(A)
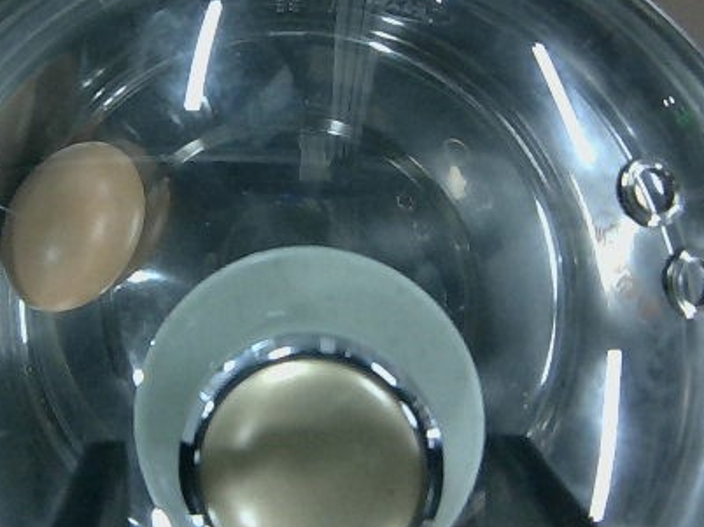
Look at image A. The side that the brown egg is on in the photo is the left.
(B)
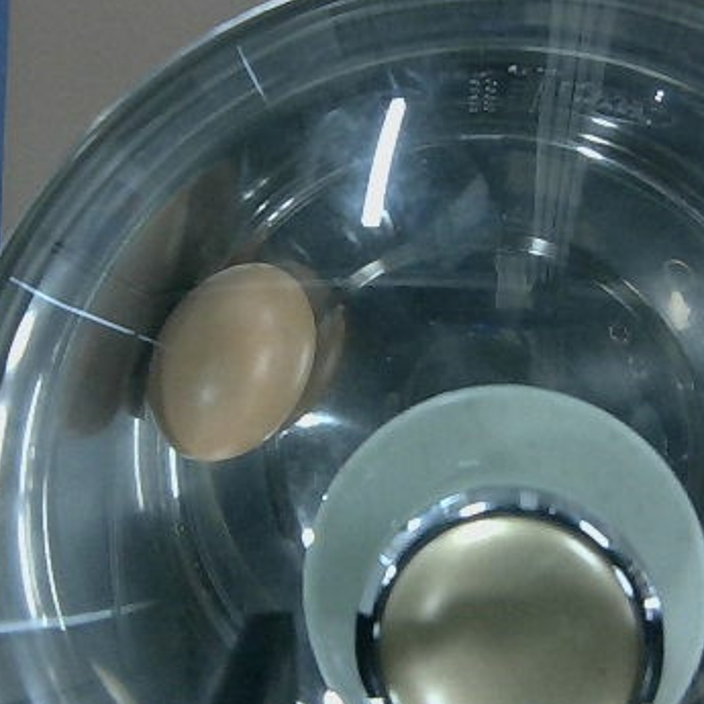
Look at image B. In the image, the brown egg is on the left.
